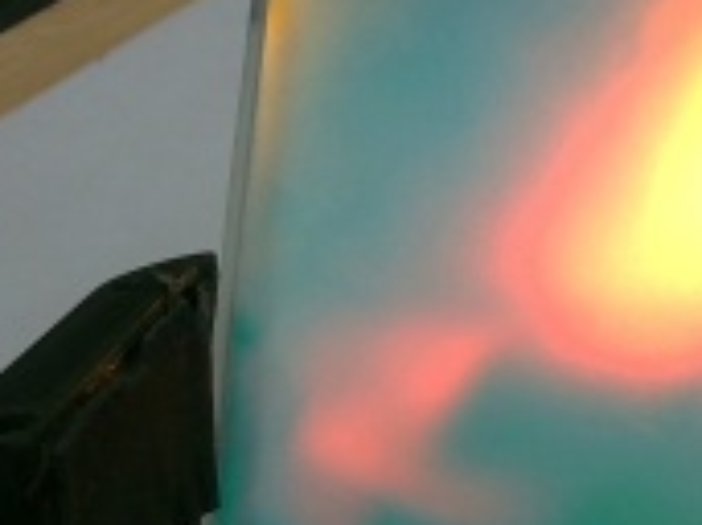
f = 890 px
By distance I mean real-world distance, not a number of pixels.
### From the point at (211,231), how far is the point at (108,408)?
Around 25.0 cm, point to point.

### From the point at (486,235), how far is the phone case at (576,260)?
Around 0.9 cm, point to point.

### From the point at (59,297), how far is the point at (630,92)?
Around 26.6 cm, point to point.

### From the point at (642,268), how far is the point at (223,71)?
Around 31.9 cm, point to point.

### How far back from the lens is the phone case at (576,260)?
The camera is 8.0 cm from the phone case at (576,260).

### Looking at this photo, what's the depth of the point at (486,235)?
8.2 cm from the camera.

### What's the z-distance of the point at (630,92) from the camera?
Around 8.1 cm.

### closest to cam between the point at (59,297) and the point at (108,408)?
The point at (108,408) is nearer.

